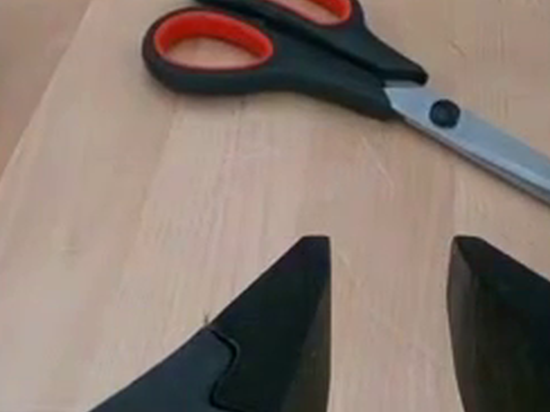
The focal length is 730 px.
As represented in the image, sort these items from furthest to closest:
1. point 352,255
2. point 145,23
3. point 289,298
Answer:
point 145,23 > point 352,255 > point 289,298

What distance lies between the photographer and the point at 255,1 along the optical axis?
263 millimetres

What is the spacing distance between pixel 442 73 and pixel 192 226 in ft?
0.35

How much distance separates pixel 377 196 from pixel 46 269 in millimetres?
99

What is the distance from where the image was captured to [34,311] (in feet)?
0.66

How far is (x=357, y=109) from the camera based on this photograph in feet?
0.80

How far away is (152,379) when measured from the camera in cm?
6.6

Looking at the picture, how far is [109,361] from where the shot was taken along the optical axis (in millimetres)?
193

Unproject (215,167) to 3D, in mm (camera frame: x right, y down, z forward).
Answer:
(-19, -12, 231)

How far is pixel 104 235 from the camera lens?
0.22 meters

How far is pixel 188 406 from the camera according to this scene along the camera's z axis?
61 mm

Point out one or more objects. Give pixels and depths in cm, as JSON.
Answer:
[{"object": "red-handled scissors", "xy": [361, 91], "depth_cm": 24.1}]

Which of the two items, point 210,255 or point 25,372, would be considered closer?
point 25,372

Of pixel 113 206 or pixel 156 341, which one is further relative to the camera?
pixel 113 206

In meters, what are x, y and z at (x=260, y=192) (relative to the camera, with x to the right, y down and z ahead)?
(-0.004, -0.004, 0.225)

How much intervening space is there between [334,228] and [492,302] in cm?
13.4

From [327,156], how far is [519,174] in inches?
2.36

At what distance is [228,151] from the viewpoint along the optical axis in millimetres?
235
